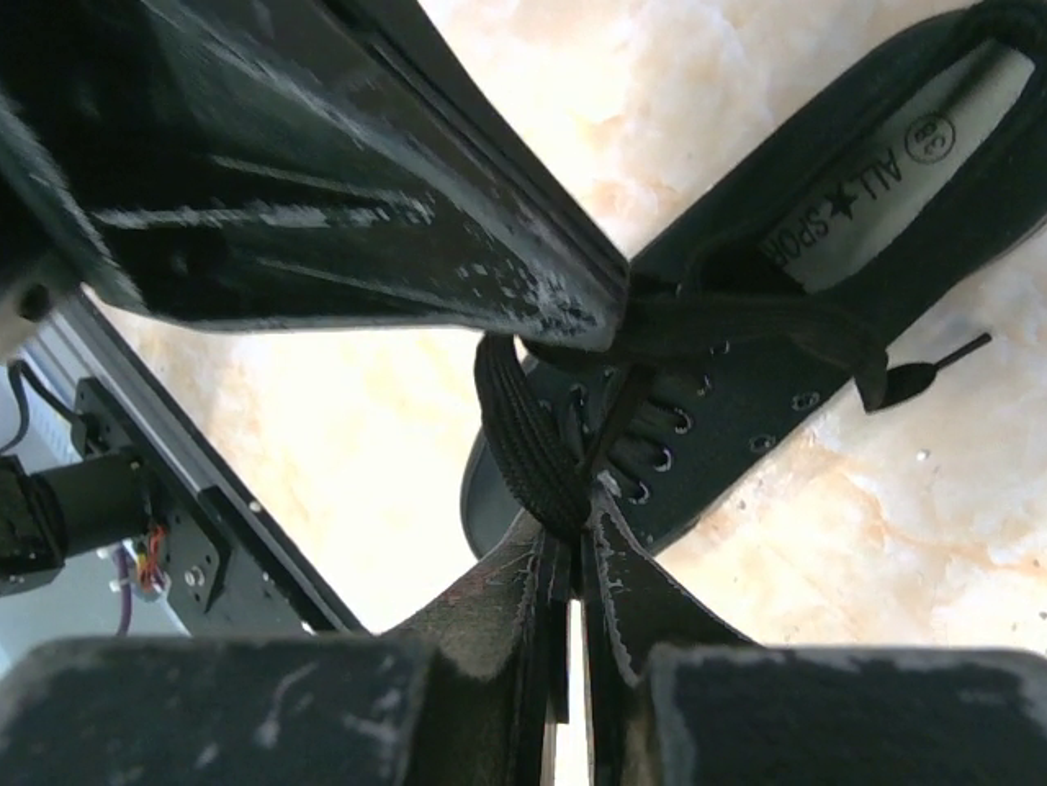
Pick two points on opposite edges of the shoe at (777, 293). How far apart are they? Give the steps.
True size: about 8.5 cm
Edge pixels: (705, 197), (868, 412)
Size in pixels = sqrt((868 - 705)^2 + (412 - 197)^2) = 270 px
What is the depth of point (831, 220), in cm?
19.7
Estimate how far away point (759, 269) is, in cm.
19.4
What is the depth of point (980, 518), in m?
0.22
